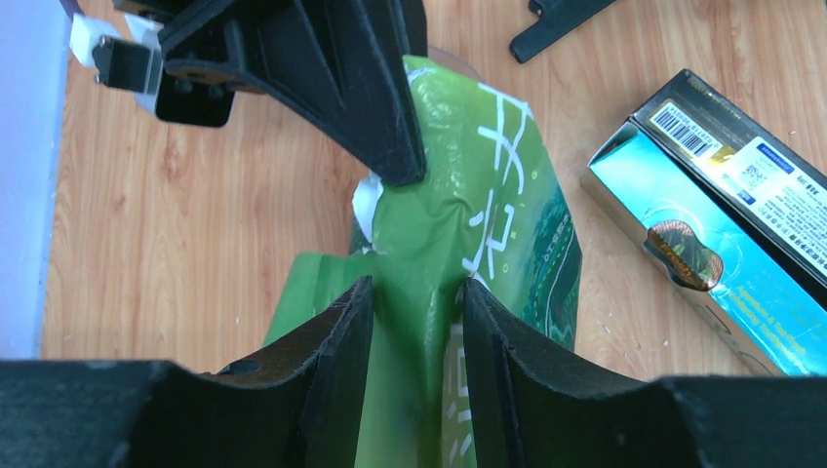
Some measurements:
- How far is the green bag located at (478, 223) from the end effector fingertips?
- 3.1 cm.
